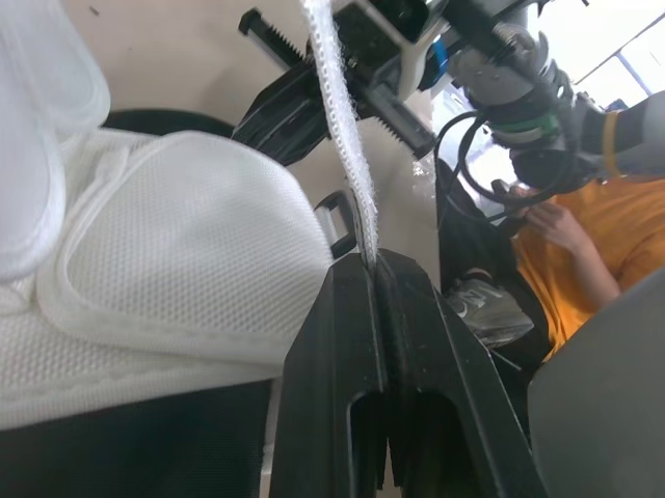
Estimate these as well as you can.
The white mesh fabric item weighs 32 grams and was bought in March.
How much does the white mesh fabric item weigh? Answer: 32 grams
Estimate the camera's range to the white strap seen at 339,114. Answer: approximately 7.4 cm
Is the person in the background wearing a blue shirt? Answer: No, the person's shirt is orange.
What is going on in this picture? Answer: A black gripper holds a narrow white strap beside a white mesh fabric item on a table, with another robot arm and a seated person in the background.
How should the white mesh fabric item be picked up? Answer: Gently pinch its thick stitched edge.
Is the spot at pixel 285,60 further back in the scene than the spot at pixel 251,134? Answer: yes
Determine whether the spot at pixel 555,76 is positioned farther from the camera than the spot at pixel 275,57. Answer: yes
